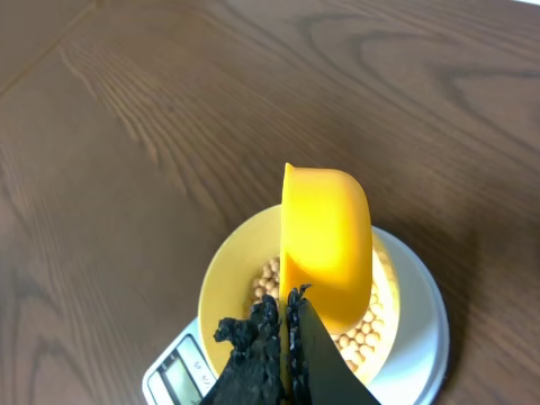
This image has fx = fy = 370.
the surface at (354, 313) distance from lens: 11.9 cm
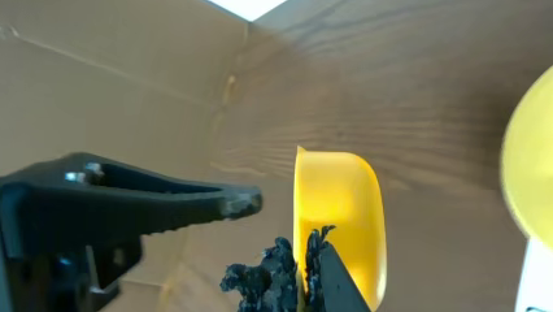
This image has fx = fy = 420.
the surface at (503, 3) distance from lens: 36.2 cm
